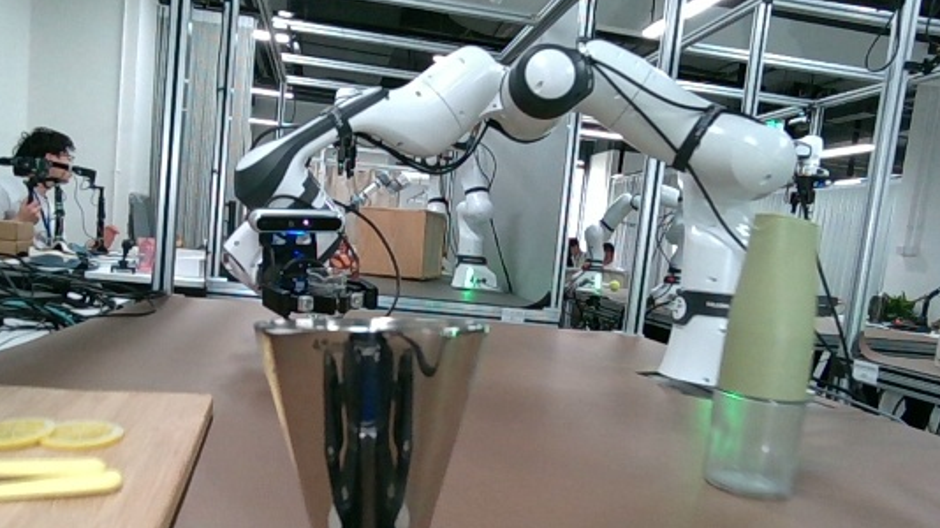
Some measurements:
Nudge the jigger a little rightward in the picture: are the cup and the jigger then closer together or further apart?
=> closer together
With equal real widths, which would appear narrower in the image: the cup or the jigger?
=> the cup
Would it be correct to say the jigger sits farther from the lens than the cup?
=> no
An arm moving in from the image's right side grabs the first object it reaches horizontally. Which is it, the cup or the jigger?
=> the cup
